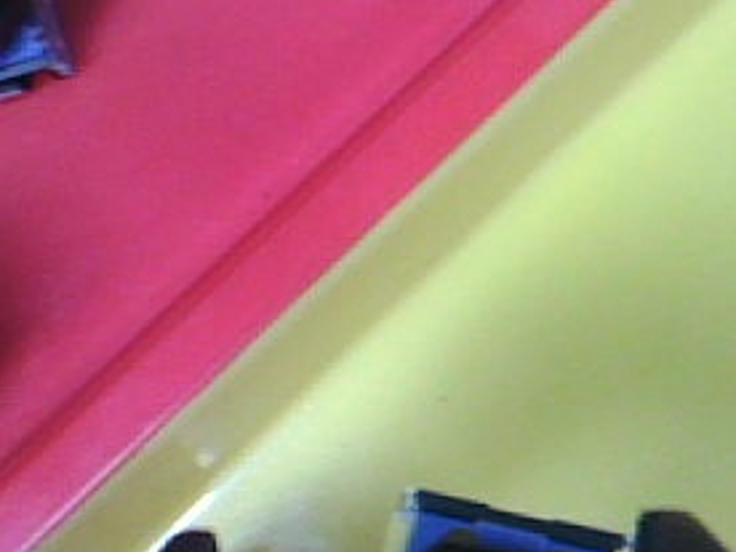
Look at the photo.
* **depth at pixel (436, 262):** 296mm.
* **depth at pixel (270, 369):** 280mm.
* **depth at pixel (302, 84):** 305mm.
